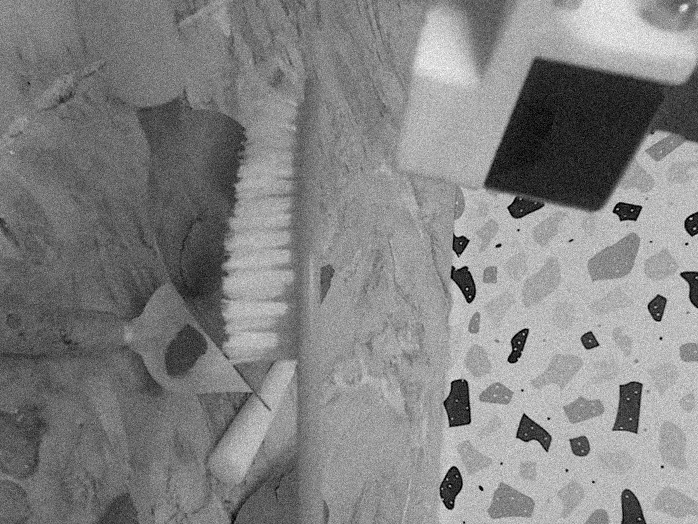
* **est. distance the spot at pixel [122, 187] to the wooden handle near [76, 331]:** 9 cm.
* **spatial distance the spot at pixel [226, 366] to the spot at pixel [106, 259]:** 10 cm.
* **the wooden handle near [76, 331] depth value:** 26 cm.
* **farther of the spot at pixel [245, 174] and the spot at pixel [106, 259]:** The spot at pixel [106, 259].
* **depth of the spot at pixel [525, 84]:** 11 cm.
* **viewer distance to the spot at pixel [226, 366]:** 36 cm.
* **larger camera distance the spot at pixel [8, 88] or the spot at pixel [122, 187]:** The spot at pixel [122, 187].
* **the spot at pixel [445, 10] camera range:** 11 cm.
